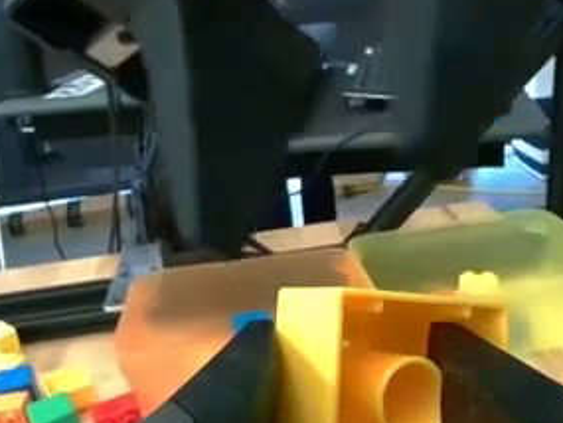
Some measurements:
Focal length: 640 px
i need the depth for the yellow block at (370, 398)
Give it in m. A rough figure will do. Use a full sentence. The camera is separated from the yellow block at (370, 398) by 0.09 m.
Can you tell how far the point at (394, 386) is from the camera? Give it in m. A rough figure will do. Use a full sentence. The depth of the point at (394, 386) is 0.09 m.
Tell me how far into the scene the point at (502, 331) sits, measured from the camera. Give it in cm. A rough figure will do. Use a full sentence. The point at (502, 331) sits 10 cm from the camera.
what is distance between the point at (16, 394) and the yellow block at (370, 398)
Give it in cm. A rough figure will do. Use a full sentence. The segment joining the point at (16, 394) and the yellow block at (370, 398) has a length of 44 cm.
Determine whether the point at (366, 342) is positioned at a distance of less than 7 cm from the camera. No
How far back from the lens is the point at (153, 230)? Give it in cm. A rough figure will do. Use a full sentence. The camera sees the point at (153, 230) at a depth of 57 cm.
